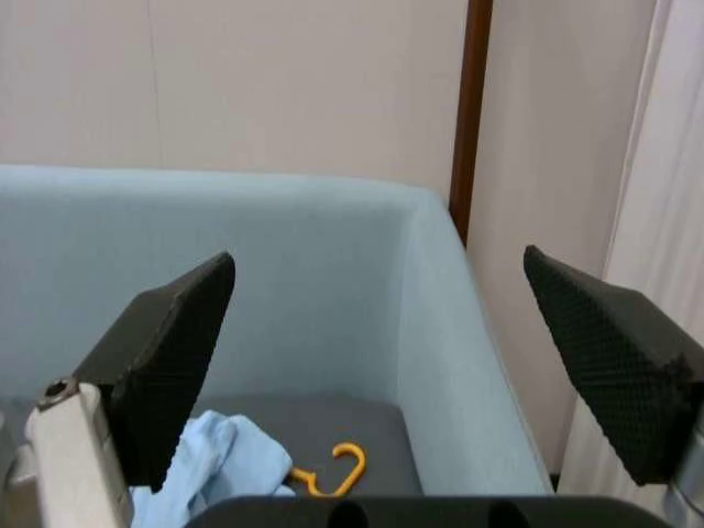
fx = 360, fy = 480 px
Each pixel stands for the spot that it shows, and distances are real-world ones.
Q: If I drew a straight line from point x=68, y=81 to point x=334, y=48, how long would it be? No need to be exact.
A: The 3D distance between point x=68, y=81 and point x=334, y=48 comes to 568 mm.
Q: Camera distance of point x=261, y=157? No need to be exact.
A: In camera coordinates, point x=261, y=157 has a depth of 795 mm.
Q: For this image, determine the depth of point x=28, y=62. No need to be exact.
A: From where the picture was taken, point x=28, y=62 is about 738 mm away.
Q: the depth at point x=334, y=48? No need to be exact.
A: The estimated depth of point x=334, y=48 from the camera is 782 mm.
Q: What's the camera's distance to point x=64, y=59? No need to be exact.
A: Point x=64, y=59 is at a depth of 743 mm.
